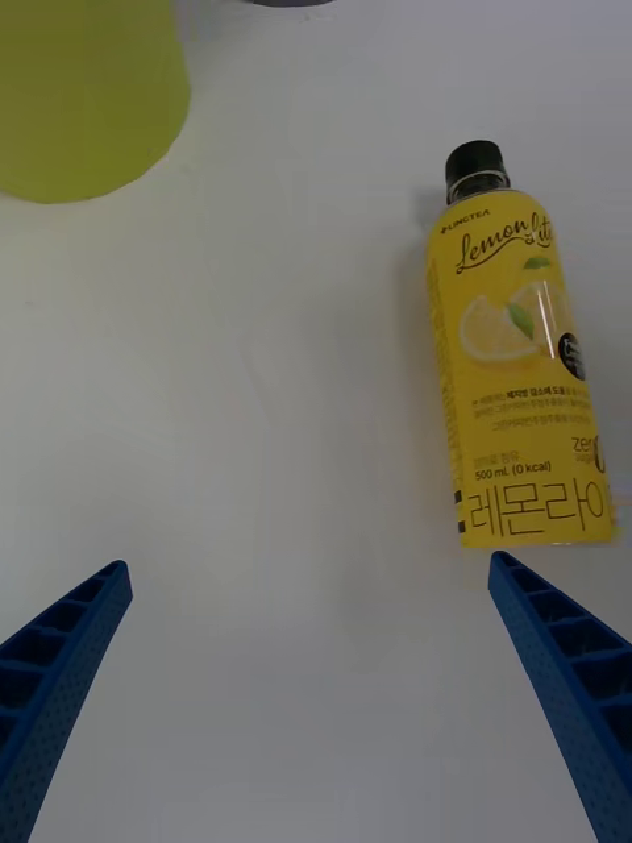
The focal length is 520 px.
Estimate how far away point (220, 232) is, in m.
0.31
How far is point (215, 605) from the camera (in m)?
0.24
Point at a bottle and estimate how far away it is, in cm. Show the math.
Pixel: (523, 437)
Edge pixels: (437, 354), (577, 336)
Apparent span = sqrt((577 - 437)^2 + (354 - 336)^2) = 141 px
Actual span ≈ 6.0 cm
Depth = focal length * actual span / apparent span = 520 * 6.0 / 141 = 22.1 cm
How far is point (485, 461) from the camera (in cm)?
21.3
